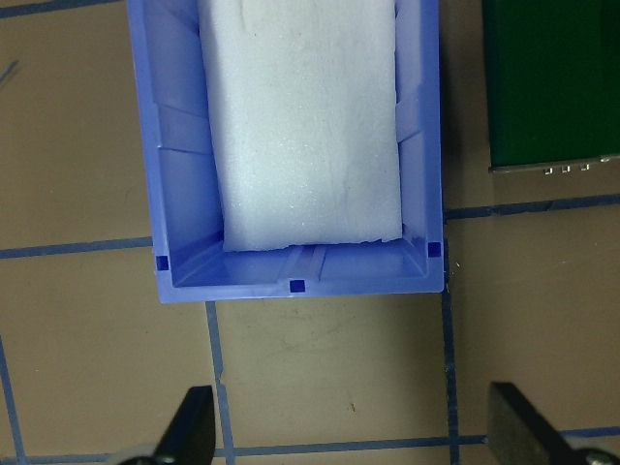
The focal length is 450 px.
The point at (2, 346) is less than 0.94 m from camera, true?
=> yes
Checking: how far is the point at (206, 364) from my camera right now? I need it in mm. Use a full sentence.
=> The distance from the camera to the point at (206, 364) is 476 mm.
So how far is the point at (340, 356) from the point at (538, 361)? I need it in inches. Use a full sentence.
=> The estimated distance from the point at (538, 361) to the point at (340, 356) is 7.9 in.
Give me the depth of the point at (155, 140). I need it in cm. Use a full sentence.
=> The distance between the lens and the point at (155, 140) is 30.9 cm.
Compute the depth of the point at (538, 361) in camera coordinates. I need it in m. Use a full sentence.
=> The estimated depth of the point at (538, 361) from the camera is 0.454 m.
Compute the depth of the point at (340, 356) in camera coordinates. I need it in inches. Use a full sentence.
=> The point at (340, 356) lies at roughly 18.3 in from the camera.
